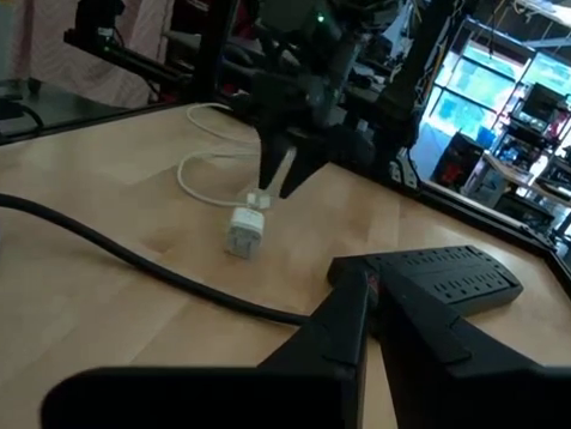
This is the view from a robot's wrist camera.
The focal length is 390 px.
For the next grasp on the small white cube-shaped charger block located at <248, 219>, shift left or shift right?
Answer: left
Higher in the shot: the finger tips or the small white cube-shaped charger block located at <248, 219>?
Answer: the small white cube-shaped charger block located at <248, 219>
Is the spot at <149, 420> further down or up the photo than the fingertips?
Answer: down
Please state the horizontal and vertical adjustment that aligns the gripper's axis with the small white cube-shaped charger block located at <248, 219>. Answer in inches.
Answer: 4 in to the left and 3 in down
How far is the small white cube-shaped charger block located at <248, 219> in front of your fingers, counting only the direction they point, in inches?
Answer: 10 in
